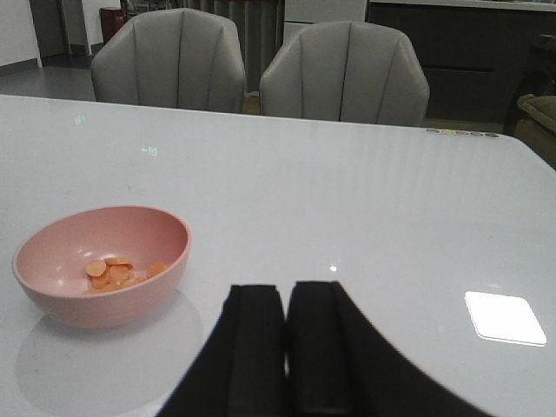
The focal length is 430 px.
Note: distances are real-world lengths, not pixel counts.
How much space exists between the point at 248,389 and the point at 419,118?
1.165 m

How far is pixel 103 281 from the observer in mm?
371

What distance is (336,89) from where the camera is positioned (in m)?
1.283

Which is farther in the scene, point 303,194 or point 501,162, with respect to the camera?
point 501,162

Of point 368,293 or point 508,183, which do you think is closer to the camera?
point 368,293

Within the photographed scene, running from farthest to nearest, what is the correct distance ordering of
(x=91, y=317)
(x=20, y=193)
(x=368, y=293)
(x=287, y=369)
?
(x=20, y=193)
(x=368, y=293)
(x=91, y=317)
(x=287, y=369)

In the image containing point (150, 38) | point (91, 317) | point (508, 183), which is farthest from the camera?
point (150, 38)

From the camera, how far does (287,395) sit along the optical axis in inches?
3.23

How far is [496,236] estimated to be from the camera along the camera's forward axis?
1.627ft

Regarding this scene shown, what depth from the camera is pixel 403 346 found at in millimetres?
340

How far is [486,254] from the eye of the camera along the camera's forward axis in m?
0.462

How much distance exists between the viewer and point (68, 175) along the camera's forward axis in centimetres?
60.2

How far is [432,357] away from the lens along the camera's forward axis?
1.083ft

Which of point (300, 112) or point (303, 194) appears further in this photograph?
point (300, 112)

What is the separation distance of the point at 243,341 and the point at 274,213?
0.434 m

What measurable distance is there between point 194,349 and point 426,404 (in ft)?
0.931

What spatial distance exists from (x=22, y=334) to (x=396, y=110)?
1071 millimetres

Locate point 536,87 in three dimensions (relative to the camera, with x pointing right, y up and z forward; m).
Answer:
(1.064, 0.453, 1.761)

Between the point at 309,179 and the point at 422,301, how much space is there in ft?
0.901

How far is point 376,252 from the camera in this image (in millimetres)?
457

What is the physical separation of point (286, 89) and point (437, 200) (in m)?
0.754

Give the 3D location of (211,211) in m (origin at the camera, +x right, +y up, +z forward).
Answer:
(-0.079, -0.016, 0.524)

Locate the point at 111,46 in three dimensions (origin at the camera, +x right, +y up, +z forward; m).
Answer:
(-0.494, 0.457, 1.299)
